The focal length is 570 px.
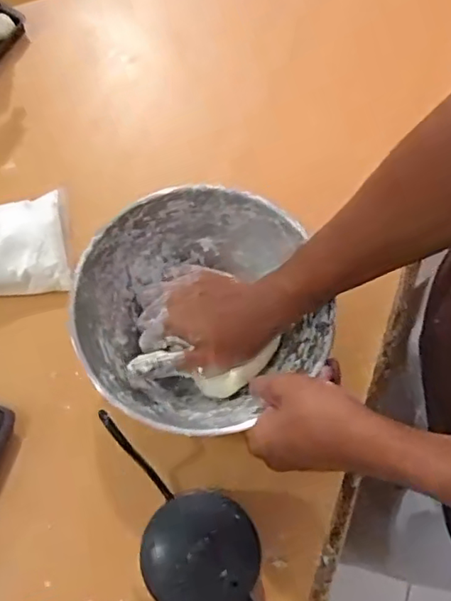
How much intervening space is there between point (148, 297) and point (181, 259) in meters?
0.057

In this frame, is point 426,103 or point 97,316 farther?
point 426,103

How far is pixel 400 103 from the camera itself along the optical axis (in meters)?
1.126

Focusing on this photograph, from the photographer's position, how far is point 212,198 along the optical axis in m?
0.530

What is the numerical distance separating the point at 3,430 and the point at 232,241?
274 mm

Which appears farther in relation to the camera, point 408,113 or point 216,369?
point 408,113

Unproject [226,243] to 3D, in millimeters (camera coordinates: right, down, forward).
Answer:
(0, -56, 556)

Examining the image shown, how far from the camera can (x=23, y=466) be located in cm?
49.9

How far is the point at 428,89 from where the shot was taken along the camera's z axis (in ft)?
3.689

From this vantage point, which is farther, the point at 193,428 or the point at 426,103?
the point at 426,103

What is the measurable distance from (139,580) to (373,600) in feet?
2.828

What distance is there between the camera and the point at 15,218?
0.554 m

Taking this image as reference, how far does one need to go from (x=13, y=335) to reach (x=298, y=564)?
33.4 centimetres

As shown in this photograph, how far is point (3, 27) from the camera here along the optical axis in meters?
0.653

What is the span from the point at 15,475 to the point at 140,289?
0.203m

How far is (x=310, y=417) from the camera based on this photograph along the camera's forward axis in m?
0.393

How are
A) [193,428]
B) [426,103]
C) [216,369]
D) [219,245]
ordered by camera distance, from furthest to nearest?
[426,103]
[219,245]
[216,369]
[193,428]

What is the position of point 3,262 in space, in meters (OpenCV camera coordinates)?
(-0.211, -0.036, 0.537)

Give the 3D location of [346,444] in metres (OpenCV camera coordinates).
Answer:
(0.079, 0.094, 0.371)

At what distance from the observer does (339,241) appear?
0.415 metres

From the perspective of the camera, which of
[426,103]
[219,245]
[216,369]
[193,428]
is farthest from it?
[426,103]

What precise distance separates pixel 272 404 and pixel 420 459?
4.86 inches

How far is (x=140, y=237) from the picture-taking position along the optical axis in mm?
537
